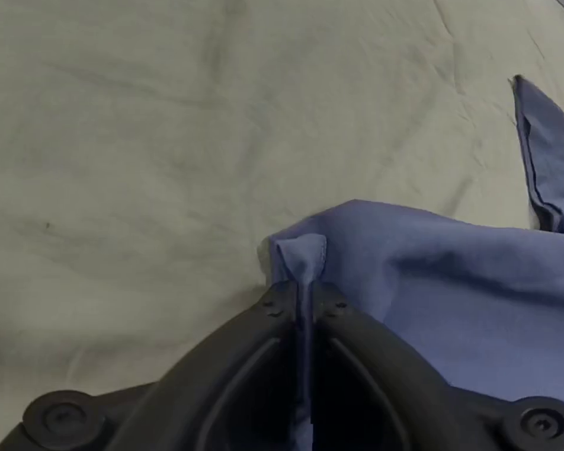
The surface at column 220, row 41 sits 0.13 m from the camera.
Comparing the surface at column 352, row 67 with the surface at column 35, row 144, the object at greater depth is the surface at column 352, row 67.
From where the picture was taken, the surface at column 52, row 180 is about 0.09 m away.
